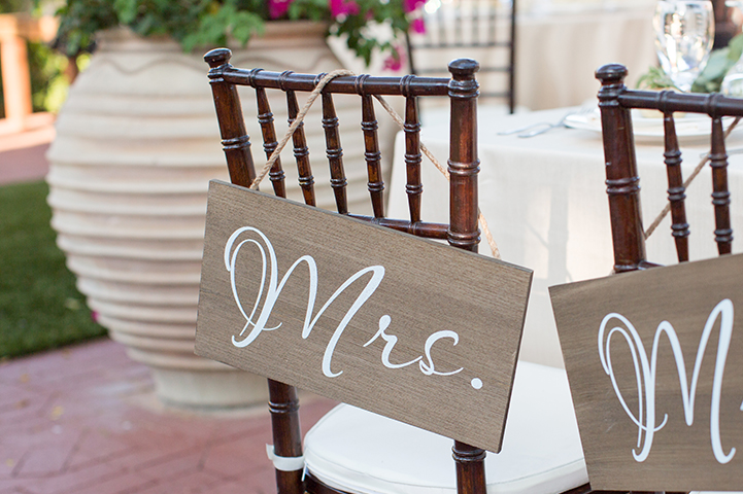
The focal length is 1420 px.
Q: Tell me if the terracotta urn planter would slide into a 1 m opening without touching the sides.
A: Yes.
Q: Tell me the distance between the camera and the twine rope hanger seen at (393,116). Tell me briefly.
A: The depth is 1.9 m.
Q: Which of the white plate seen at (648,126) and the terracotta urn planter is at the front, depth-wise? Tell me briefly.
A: The white plate is closer to the camera.
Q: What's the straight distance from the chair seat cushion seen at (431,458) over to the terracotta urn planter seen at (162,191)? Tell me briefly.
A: Straight line: 1.6 m.
